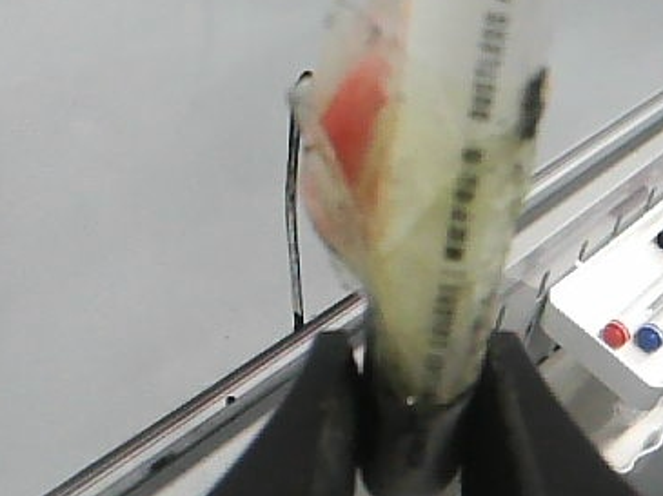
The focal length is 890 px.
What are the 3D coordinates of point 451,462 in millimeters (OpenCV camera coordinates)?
(15, 26, 113)

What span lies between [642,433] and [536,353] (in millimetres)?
86

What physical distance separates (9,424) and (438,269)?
7.88 inches

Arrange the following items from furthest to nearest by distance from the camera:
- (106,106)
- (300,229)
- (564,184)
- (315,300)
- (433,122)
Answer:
(564,184)
(315,300)
(300,229)
(106,106)
(433,122)

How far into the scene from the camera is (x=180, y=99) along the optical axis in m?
0.232

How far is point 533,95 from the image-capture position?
7.8 centimetres

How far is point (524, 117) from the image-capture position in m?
0.079

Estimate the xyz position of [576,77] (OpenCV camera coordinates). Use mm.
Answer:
(109, -75, 386)

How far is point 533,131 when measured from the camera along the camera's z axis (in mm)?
81

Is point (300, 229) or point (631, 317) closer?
point (300, 229)

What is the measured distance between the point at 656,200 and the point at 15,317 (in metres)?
0.479

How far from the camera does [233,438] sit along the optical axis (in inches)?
14.47

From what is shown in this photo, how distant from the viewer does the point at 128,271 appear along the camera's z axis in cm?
25.7

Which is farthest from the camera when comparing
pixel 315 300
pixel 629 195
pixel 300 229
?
pixel 629 195

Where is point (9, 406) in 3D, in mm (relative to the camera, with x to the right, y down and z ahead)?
(-84, 41, 256)

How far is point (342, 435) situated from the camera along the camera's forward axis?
90mm

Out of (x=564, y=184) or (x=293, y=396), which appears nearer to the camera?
(x=293, y=396)

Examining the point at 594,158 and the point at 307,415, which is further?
the point at 594,158

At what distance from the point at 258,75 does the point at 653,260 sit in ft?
1.367

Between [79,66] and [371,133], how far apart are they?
5.24 inches

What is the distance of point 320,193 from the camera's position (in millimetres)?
104

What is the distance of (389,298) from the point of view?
97mm

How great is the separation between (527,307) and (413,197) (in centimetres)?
45.7
